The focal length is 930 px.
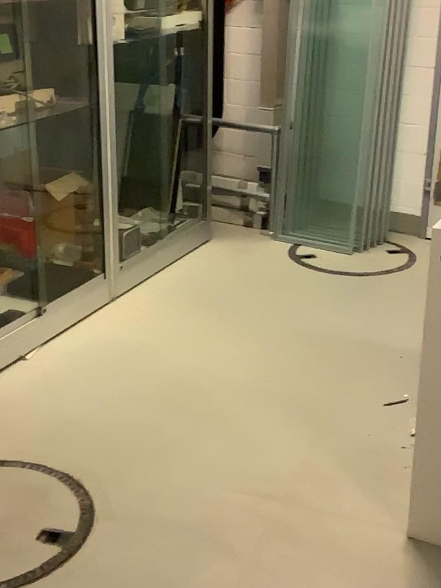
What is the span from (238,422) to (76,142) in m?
1.51

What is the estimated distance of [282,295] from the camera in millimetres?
4198

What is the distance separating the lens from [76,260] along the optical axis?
409 centimetres

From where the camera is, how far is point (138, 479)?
2.81m

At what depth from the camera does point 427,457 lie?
8.04 ft

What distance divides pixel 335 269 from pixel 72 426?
6.04 feet

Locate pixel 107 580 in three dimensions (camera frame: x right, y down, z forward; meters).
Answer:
(-0.28, 0.72, 2.36)

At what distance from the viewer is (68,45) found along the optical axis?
394 centimetres

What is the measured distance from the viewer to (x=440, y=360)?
2343 millimetres

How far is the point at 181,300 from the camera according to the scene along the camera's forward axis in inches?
163

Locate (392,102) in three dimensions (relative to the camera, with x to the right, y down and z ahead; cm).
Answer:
(88, -98, 478)

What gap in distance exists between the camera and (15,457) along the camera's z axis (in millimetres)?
2895

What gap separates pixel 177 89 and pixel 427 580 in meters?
2.91

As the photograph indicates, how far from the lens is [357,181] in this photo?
478 centimetres

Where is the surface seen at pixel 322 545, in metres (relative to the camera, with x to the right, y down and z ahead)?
(0.27, 0.67, 2.51)
